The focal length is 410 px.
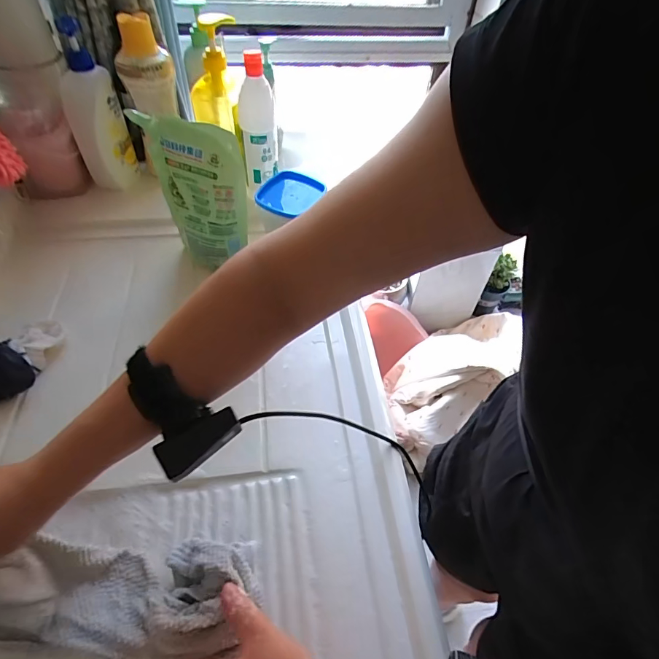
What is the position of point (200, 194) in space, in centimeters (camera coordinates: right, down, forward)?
(-17.4, -18.2, 55.4)

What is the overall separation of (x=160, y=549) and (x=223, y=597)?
0.108m

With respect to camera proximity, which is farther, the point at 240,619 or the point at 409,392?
the point at 409,392

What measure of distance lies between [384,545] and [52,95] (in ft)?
2.574

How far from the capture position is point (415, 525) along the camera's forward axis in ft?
1.436

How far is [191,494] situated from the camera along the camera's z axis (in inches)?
17.75

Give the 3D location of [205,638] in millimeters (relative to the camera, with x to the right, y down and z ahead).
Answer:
(-104, 259, 345)

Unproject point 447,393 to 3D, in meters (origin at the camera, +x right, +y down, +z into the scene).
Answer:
(0.374, 0.203, 1.309)

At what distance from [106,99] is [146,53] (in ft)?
0.313

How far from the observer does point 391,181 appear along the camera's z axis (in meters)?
0.264

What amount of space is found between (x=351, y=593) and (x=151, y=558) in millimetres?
201

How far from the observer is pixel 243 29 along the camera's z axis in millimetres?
836

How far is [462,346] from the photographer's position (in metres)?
1.420

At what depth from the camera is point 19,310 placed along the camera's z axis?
0.660m

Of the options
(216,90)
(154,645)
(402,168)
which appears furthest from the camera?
(216,90)

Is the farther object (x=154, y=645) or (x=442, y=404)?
(x=442, y=404)

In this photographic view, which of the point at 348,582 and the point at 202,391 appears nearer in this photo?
the point at 202,391

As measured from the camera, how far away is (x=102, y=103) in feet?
2.126

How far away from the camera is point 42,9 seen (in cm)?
64.1

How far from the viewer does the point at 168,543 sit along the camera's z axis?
421 mm

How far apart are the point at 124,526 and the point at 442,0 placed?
1092 mm

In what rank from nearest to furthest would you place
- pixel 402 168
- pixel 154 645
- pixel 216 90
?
pixel 402 168
pixel 154 645
pixel 216 90

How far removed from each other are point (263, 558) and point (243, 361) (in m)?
0.220
